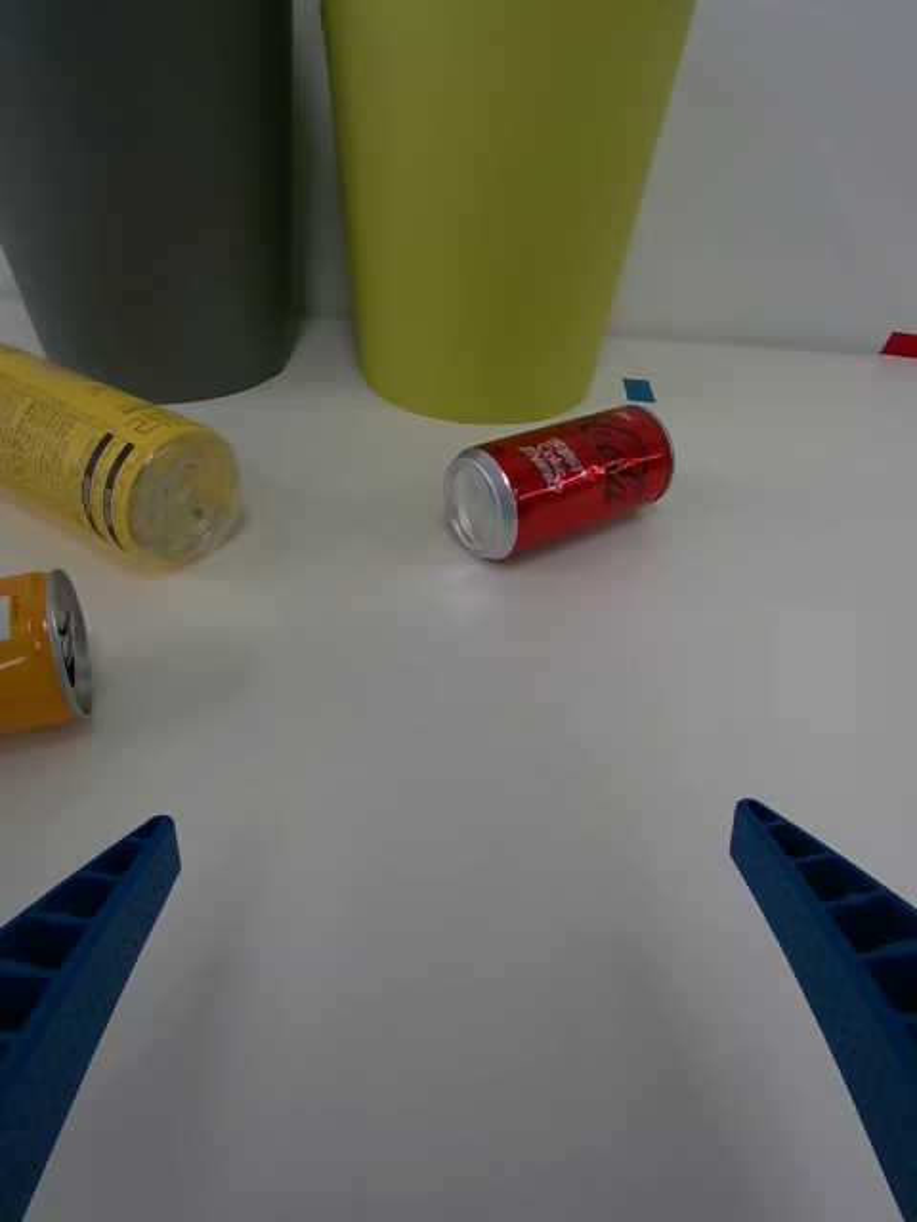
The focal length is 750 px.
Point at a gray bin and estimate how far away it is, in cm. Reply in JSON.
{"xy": [153, 182], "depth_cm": 37.6}
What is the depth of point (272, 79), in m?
0.395
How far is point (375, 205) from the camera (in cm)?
39.9
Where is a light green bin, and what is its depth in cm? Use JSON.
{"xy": [501, 191], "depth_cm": 36.9}
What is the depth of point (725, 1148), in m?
0.177
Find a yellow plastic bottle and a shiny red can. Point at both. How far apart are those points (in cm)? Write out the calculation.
Yellow plastic bottle: pixel (109, 474), depth ≈ 29.6 cm
Shiny red can: pixel (558, 478), depth ≈ 33.2 cm
Difference across the image ≈ 18.3 cm
Depth difference = 33.2 - 29.6 = 3.6 cm
Total distance = √(difference across the image² + depth difference²) = √(18.3² + 3.6²) = 18.7 cm
